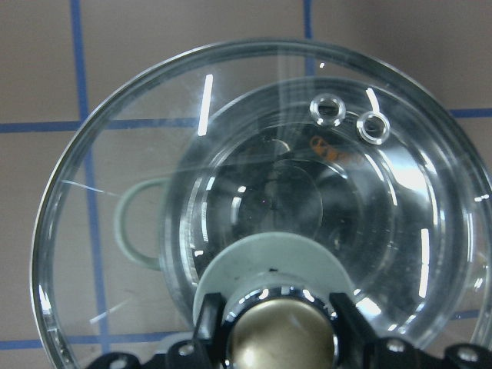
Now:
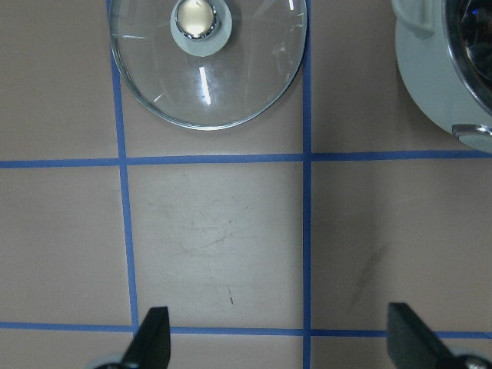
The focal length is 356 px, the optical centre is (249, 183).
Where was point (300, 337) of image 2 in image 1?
out of view
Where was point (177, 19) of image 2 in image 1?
out of view
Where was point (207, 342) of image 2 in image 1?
out of view
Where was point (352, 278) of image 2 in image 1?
out of view
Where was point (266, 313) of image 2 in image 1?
out of view
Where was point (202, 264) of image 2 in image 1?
out of view
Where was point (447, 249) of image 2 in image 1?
out of view
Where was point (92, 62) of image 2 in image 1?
out of view
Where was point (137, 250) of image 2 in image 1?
out of view
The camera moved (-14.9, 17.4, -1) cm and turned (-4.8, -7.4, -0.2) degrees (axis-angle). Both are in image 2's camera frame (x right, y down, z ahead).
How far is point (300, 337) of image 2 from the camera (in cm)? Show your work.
In image 1: out of view, so can't triangulate
Estimated depth ≈ 48.5 cm
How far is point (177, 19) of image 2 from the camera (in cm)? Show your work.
In image 1: out of view, so can't triangulate
Estimated depth ≈ 37.1 cm
